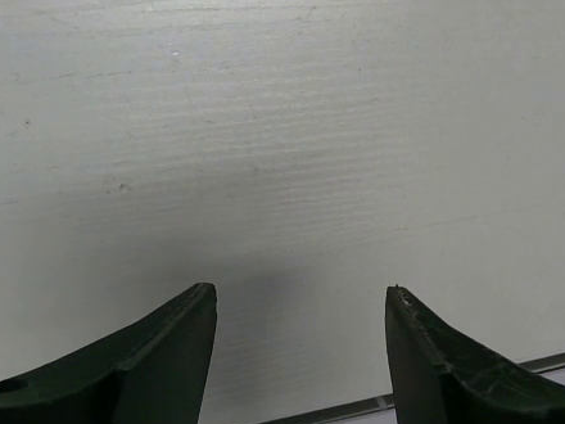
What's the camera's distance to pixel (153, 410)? ~9.5 centimetres
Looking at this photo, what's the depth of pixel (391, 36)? ~21.4 centimetres
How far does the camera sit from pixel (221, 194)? ~22.3 centimetres
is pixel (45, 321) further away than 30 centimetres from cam no
